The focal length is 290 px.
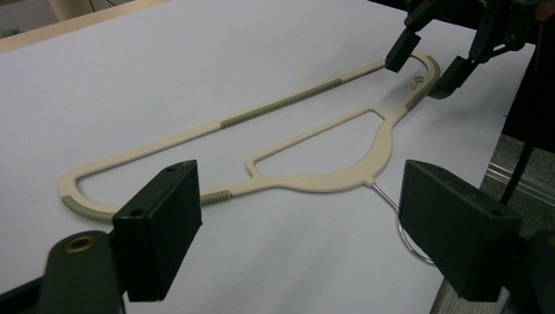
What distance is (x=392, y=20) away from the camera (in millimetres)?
452

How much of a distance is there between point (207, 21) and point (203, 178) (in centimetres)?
29.6

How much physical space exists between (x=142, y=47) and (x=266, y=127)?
0.715 ft

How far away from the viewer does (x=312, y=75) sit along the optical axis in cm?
33.8

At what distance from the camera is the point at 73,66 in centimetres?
32.8

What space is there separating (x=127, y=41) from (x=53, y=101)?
13.5 centimetres

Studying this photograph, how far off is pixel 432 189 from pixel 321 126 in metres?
0.20

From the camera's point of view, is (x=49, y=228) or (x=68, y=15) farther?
(x=68, y=15)

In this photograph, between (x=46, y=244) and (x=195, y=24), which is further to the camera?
(x=195, y=24)

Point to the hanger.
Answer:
(314, 179)

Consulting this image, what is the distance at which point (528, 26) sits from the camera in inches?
8.47

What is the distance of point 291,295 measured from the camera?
0.17 m

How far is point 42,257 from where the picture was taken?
180mm

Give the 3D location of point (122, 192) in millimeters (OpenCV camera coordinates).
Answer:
(-118, 27, 215)

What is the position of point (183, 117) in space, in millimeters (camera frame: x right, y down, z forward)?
(-92, -39, 277)

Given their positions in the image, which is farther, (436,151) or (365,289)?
(436,151)

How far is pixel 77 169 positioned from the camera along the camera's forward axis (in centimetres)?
22.7

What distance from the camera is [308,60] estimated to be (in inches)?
14.13
